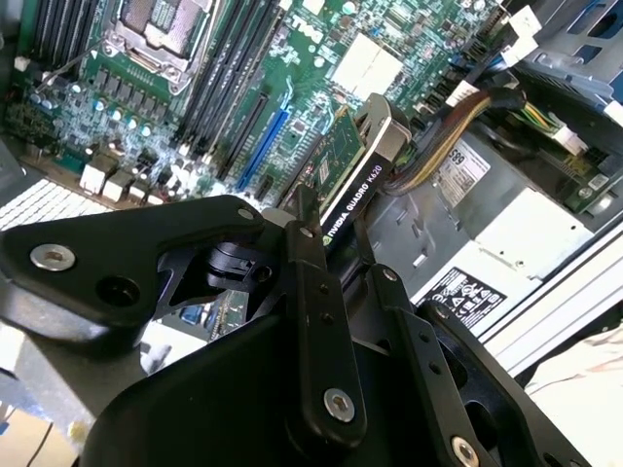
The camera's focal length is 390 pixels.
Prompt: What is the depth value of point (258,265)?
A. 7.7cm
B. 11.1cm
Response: B

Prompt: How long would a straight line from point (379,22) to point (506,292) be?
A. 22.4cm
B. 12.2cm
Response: A

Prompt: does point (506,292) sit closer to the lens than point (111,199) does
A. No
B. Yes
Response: B

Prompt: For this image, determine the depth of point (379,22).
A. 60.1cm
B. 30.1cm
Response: B

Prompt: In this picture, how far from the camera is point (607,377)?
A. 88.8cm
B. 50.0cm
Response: A

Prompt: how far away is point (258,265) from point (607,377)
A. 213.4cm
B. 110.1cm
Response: B

